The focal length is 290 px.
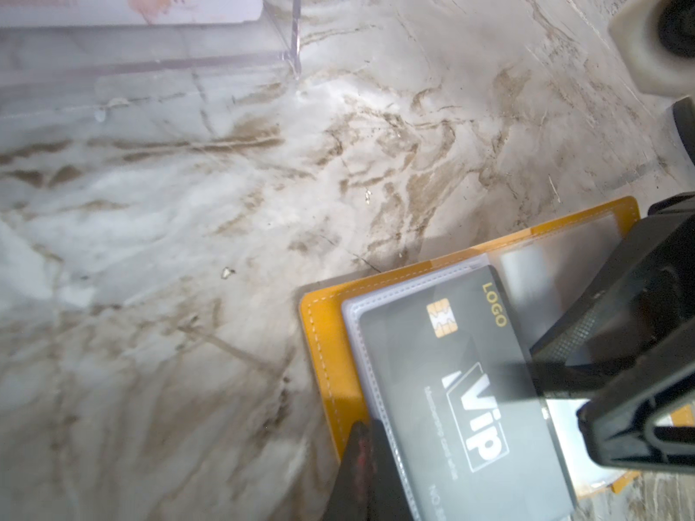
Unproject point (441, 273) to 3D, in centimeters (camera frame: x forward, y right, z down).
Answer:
(10.1, 3.3, 0.4)

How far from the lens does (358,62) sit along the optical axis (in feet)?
0.49

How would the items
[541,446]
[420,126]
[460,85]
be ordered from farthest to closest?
[460,85] → [420,126] → [541,446]

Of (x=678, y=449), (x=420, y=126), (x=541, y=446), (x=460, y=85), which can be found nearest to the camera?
(x=678, y=449)

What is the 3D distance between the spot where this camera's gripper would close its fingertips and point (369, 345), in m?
0.03

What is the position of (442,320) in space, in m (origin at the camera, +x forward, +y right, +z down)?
(0.097, 0.032, 0.019)

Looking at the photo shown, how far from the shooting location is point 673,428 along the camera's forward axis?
0.235 feet

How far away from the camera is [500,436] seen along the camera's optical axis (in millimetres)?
93

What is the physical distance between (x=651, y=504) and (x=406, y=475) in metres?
0.17

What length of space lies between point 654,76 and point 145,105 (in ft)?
0.53

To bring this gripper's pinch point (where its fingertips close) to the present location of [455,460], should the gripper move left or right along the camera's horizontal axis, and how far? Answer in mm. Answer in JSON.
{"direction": "right", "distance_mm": 29}

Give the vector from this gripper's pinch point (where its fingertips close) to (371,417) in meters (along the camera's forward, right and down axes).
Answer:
(0.000, 0.002, -0.008)

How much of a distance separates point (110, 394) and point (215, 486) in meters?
0.04

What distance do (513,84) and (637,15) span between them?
0.444ft

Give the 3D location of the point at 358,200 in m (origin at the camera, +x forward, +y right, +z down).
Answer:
(0.126, 0.005, -0.023)

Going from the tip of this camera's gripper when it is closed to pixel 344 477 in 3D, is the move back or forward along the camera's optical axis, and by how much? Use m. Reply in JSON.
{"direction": "back", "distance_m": 0.022}

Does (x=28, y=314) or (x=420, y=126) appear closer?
(x=28, y=314)

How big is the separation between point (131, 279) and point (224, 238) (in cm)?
2.7

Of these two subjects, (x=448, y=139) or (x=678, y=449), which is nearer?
(x=678, y=449)

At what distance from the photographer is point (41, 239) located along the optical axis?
0.08 m

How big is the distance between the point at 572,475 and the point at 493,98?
193 mm

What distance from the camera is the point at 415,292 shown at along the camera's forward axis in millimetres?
98

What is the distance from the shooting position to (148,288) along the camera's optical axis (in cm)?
8.9

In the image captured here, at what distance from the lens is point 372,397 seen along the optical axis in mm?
91

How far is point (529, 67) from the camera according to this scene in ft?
0.72

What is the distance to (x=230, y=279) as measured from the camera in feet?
0.32
